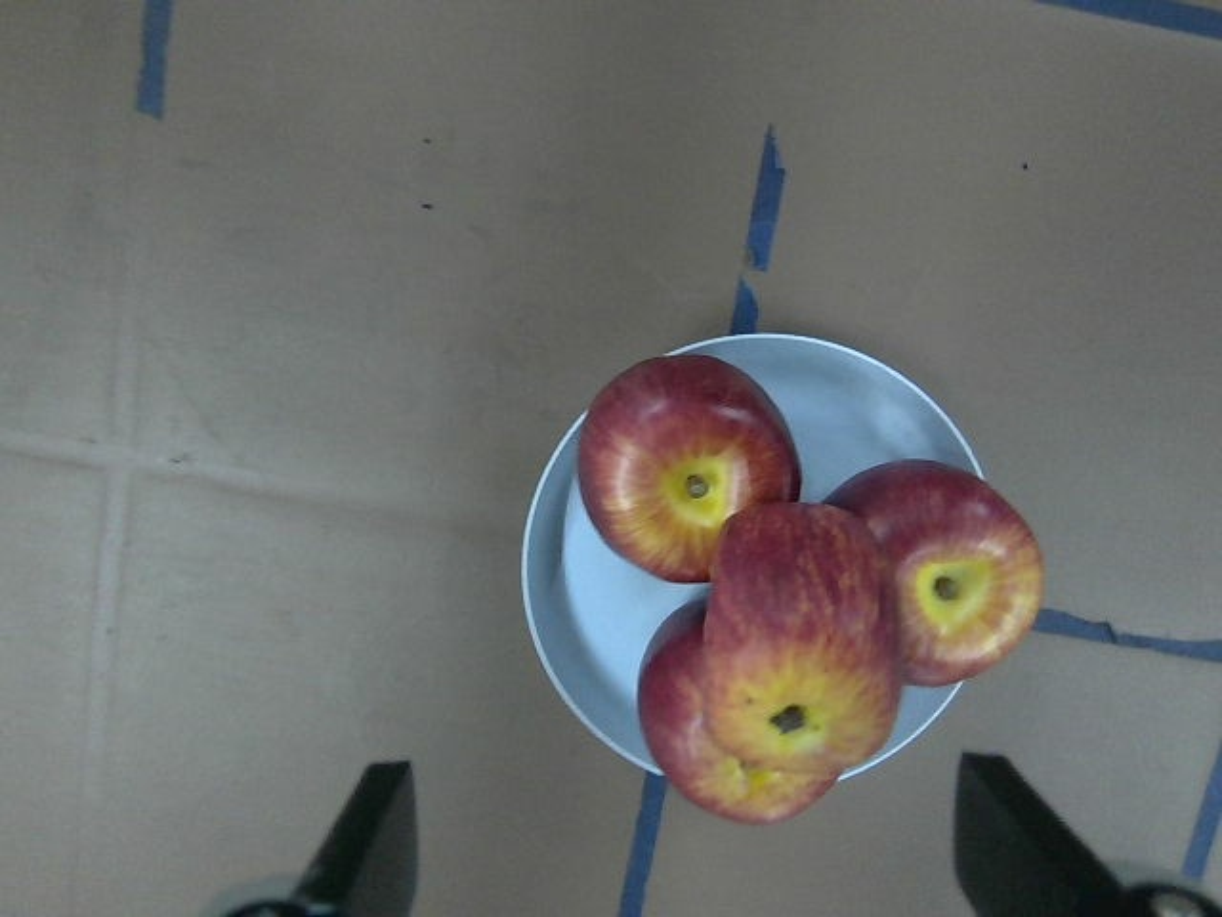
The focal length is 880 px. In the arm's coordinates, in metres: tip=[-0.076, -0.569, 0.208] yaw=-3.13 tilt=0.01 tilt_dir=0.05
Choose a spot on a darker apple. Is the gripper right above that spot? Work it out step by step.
Darker apple: at (804, 686)
Going straight down, the gripper lands at: (651, 559)
Gap right in the picture: about 0.035 m
Gap up in the picture: about -0.007 m
Picture right, in the arm's axes = (cos(yaw), sin(yaw)) = (cos(-3.13), sin(-3.13)) = (-1.000, -0.012)
Picture up, in the arm's axes = (-sin(yaw), cos(yaw)) = (0.012, -1.000)
Move = gap right * picture right + gap up * picture up = 0.035 * (-1.000, -0.012) + (-0.007) * (0.012, -1.000) = (-0.035, 0.007) m
New position = tip + move = (-0.076, -0.569) + (-0.035, 0.007) = (-0.111, -0.562) m
Length of the move = sqrt((-0.035)^2 + 0.007^2) = 0.036 m
Lined up (within 0.02 m)? 0.036 >= 0.02, so no
